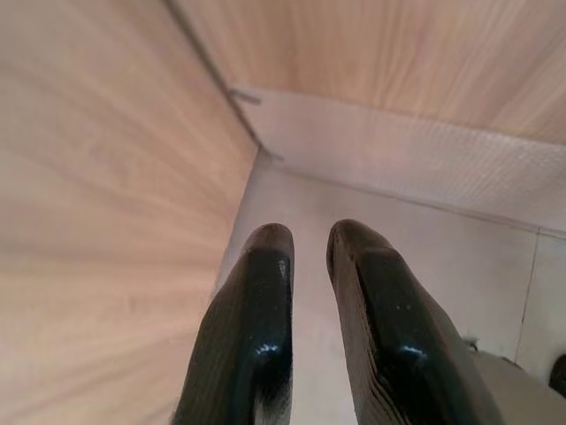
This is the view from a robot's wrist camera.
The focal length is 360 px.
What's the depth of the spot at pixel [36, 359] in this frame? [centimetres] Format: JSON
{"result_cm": 32.7}
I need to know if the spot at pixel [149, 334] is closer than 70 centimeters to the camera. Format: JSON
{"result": true}
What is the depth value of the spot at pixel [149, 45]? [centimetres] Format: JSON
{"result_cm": 35.6}
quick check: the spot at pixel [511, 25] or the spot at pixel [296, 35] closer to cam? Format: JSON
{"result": "spot at pixel [511, 25]"}
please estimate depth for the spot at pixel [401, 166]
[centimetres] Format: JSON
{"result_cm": 59.1}
